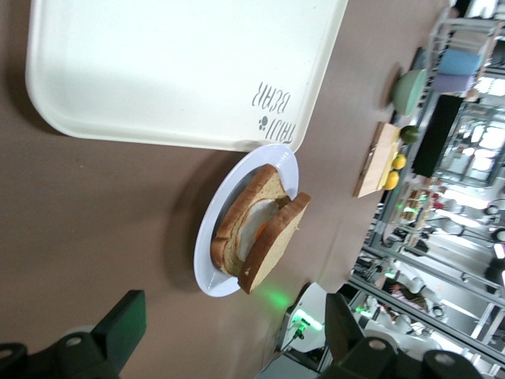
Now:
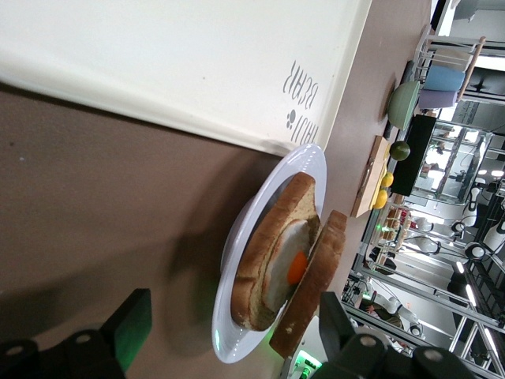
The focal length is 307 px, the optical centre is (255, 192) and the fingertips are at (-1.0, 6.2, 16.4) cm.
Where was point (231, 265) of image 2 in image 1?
[206, 226]
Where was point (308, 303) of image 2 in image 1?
[258, 255]
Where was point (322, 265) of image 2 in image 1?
[269, 230]
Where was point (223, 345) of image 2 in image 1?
[205, 281]
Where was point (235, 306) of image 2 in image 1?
[214, 256]
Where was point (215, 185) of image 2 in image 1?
[197, 175]
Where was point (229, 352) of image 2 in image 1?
[212, 288]
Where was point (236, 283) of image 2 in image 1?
[214, 241]
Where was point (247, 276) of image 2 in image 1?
[222, 237]
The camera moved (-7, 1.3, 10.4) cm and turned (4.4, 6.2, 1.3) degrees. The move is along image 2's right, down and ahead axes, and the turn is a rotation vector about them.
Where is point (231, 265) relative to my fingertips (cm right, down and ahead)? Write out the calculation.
Match in image 1: (206, 226)
Lens distortion: small
Corrected for the turn = (206, 226) rotated by (-4.4, -6.2, -1.3) degrees = (171, 253)
Parallax in x = 171 - 231 = -60 px
Pixels from centre = 171 - 255 = -84 px
Depth = (focal length × move right - pixels from centre × move ahead) / parallax = (307 × (-7) - (-84) × 10.4) / (-60) = (-2149 - (-873.6)) / (-60) = -1275.4 / (-60) = 21.3 cm
Right of the camera = (x - centre x) × depth / focal length = (231 - 255) × 21.3 / 307 = -1.7 cm
Down from the camera = (y - centre y) × depth / focal length = (265 - 192) × 21.3 / 307 = 5.1 cm
Offset = (right, down, depth) - fingertips = (-1.7, 5.1, 21.3) - (-1.0, 6.2, 16.4) = (-0.7, -1.1, 4.9) cm
Between the fingers? no
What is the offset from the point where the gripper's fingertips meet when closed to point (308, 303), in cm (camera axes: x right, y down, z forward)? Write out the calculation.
Match in image 1: (258, 255)
Lens distortion: small
Corrected for the turn = (258, 255) rotated by (-4.4, -6.2, -1.3) degrees = (226, 281)
Parallax in x = 226 - 308 = -82 px
Pixels from centre = 226 - 255 = -29 px
Depth = (focal length × move right - pixels from centre × move ahead) / parallax = (307 × (-7) - (-29) × 10.4) / (-82) = (-2149 - (-301.6)) / (-82) = -1847.4 / (-82) = 22.5 cm
Right of the camera = (x - centre x) × depth / focal length = (308 - 255) × 22.5 / 307 = 3.9 cm
Down from the camera = (y - centre y) × depth / focal length = (303 - 192) × 22.5 / 307 = 8.1 cm
Offset = (right, down, depth) - fingertips = (3.9, 8.1, 22.5) - (-1.0, 6.2, 16.4) = (4.9, 1.9, 6.1) cm
Between the fingers? no
